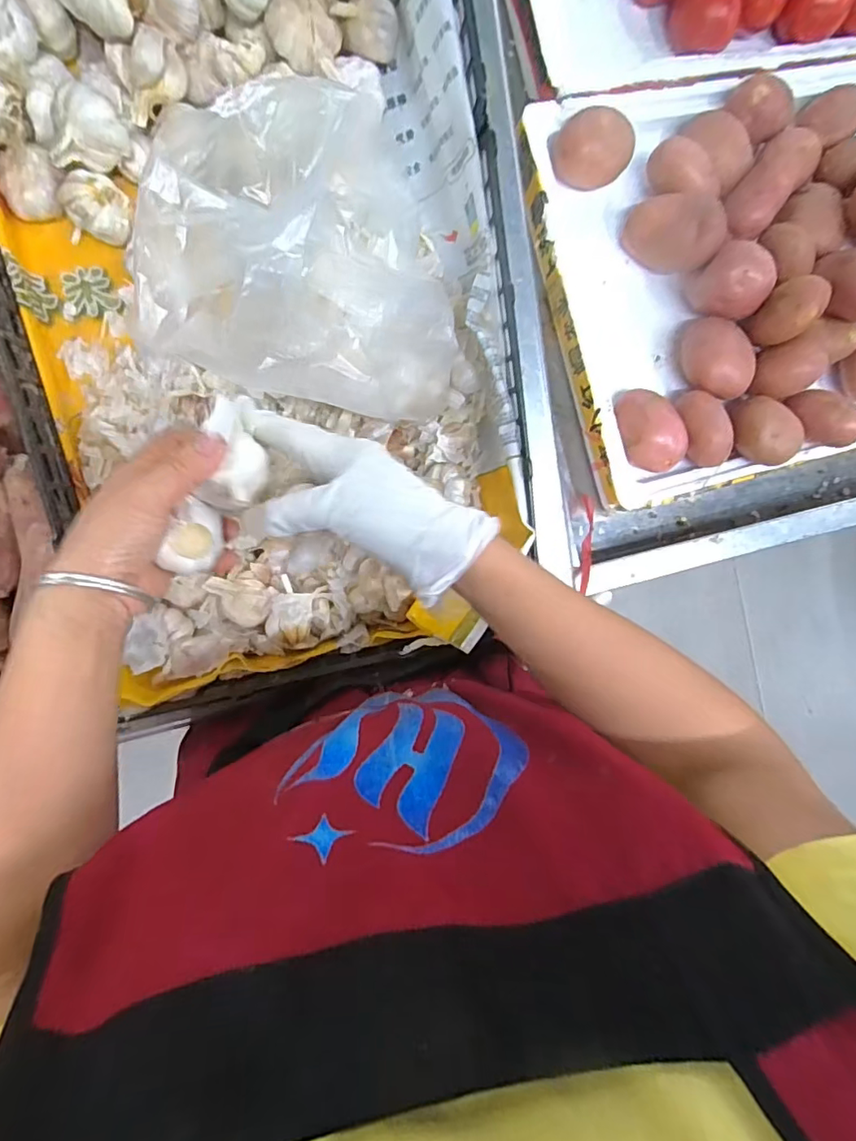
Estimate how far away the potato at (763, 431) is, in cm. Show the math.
Edges: (733, 432), (804, 432)
Actual size ≈ 8.3 cm
Size in pixels = 804 − 733 = 71 px
Focal length ≈ 550 px
Depth = focal length × actual size / size in pixels = 550 × 8.3 / 71 = 64.3 cm
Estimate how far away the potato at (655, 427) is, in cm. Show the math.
Edges: (651, 391), (651, 473)
Actual size ≈ 9.7 cm
Size in pixels = 473 − 391 = 82 px
Depth = focal length × actual size / size in pixels = 550 × 9.7 / 82 = 65.1 cm
